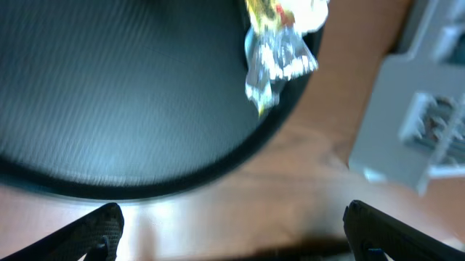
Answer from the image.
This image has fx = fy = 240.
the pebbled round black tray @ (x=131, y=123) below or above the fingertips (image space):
above
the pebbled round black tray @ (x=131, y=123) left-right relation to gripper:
left
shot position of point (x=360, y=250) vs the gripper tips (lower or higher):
lower
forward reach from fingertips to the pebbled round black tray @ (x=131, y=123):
13.9 cm
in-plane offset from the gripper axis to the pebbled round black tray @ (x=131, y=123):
left by 10.0 cm, down by 2.3 cm
